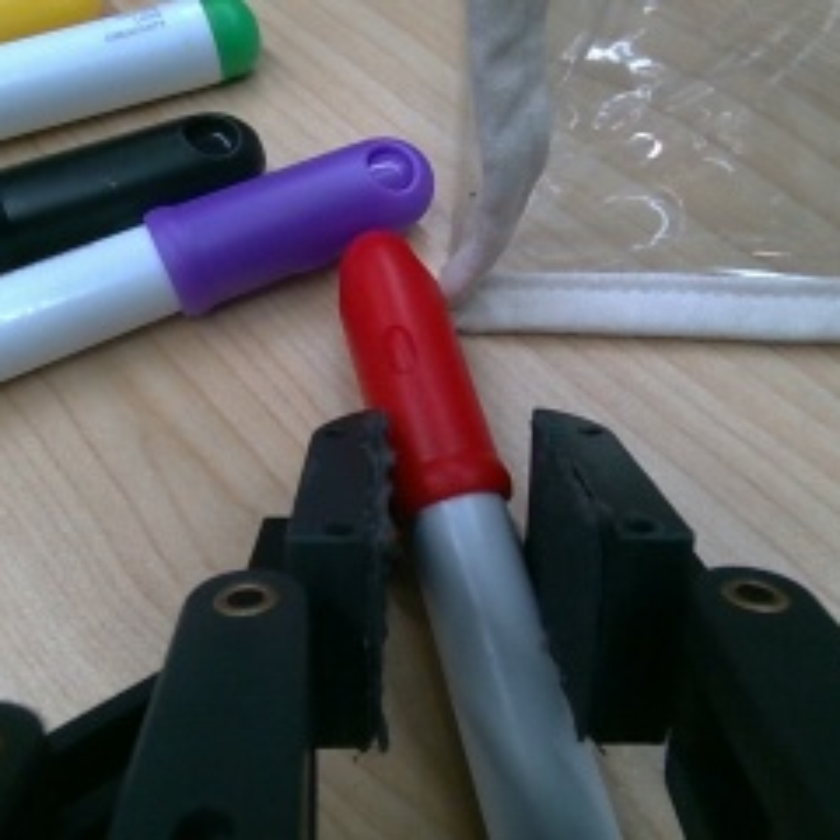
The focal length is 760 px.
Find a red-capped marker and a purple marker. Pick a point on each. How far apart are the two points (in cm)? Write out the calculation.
Red-capped marker: at (425, 393), depth ≈ 9.2 cm
Purple marker: at (288, 218), depth ≈ 12.4 cm
Difference across the image ≈ 3.6 cm
Depth difference = 12.4 - 9.2 = 3.2 cm
Straight-line distance = √(difference across the image² + depth difference²) = √(3.6² + 3.2²) = 4.8 cm
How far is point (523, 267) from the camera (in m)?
0.133
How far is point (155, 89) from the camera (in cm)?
14.1
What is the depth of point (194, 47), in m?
0.138
